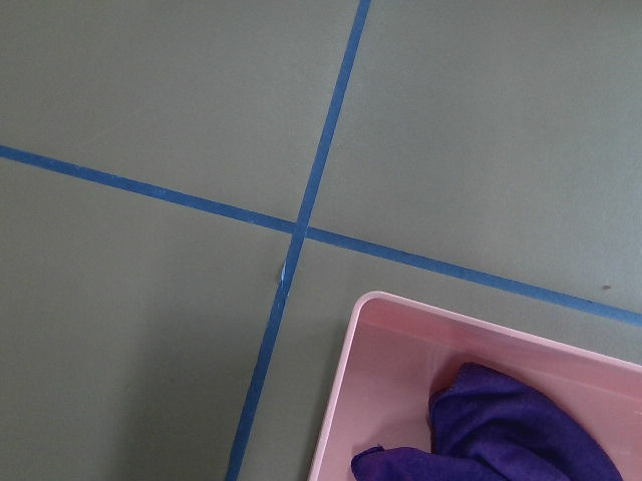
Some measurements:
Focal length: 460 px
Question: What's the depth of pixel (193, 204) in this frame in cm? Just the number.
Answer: 38.7

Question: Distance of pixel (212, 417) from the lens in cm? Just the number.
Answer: 35.1

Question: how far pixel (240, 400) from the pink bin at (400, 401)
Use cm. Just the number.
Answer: 12.4

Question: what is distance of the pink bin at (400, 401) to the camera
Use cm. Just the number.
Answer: 36.0

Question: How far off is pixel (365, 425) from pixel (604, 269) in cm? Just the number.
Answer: 24.1

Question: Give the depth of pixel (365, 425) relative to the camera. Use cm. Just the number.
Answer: 35.4

